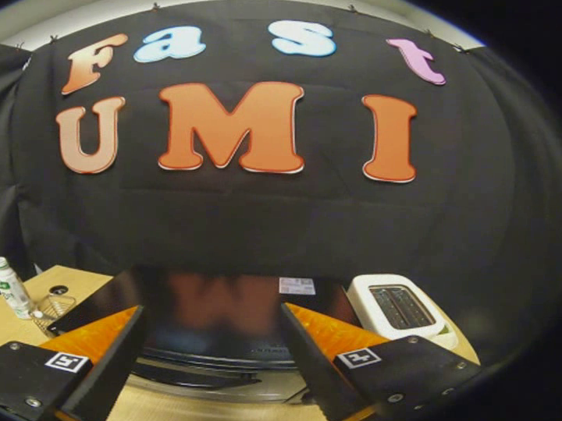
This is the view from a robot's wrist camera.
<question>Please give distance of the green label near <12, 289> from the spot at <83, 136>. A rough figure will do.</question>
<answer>59 cm.</answer>
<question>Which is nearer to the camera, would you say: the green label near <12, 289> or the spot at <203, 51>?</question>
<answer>The green label near <12, 289>.</answer>
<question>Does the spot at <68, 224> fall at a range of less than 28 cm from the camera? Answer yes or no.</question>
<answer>No.</answer>
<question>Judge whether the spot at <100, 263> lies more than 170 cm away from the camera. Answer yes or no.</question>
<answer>No.</answer>
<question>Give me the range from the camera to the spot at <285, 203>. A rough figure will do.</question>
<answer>67 cm.</answer>
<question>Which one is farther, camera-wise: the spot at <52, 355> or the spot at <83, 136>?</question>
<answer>The spot at <83, 136>.</answer>
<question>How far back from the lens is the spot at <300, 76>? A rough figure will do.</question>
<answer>61 cm.</answer>
